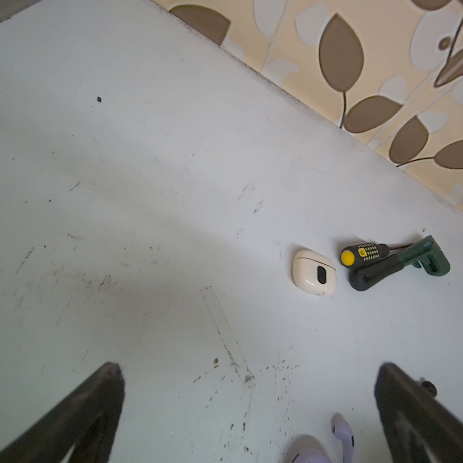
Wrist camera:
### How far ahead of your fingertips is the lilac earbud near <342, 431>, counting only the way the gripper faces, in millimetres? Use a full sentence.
Ignoring sideways offset, the lilac earbud near <342, 431> is ahead of the fingertips along the gripper's axis by 71mm.

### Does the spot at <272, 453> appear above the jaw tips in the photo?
No.

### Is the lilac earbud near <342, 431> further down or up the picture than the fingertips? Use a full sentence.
The lilac earbud near <342, 431> is further down in the picture.

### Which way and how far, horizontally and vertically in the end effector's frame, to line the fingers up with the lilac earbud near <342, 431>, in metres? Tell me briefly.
It's 0.084m right and 0.169m down in the gripper's frame.

